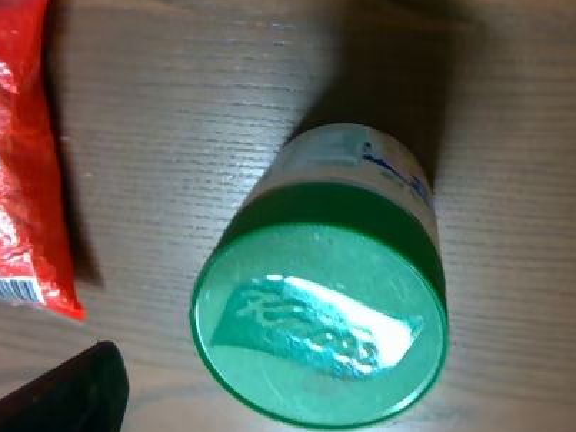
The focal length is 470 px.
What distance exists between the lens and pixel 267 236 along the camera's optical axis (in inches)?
4.15

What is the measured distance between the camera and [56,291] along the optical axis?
216 millimetres

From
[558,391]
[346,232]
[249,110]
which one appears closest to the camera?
[346,232]

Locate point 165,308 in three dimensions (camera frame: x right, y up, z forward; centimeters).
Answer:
(-5.9, -4.5, 23.6)

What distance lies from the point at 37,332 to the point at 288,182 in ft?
0.662

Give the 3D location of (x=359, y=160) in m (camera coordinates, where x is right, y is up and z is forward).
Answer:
(0.021, 0.016, 0.133)

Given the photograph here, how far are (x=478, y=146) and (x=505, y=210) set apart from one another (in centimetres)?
3.0

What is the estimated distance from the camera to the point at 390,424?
24.1cm

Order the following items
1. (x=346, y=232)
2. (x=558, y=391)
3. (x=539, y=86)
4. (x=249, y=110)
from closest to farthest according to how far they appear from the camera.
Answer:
(x=346, y=232)
(x=539, y=86)
(x=249, y=110)
(x=558, y=391)

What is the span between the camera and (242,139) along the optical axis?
0.618ft

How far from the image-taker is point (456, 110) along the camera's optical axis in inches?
6.46

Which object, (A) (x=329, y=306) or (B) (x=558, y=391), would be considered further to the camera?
(B) (x=558, y=391)

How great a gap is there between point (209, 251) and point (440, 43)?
0.131 metres

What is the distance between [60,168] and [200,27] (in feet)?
0.297

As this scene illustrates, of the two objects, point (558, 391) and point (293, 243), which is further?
point (558, 391)

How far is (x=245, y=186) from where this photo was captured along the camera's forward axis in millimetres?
197

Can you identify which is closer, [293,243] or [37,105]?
[293,243]

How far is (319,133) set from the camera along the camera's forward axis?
162 millimetres

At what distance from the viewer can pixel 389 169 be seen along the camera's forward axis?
0.136 meters

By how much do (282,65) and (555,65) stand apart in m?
0.098

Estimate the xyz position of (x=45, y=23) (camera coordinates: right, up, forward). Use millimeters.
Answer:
(-91, 73, 185)

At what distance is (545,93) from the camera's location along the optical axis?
0.506ft

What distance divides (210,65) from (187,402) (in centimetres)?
18.2
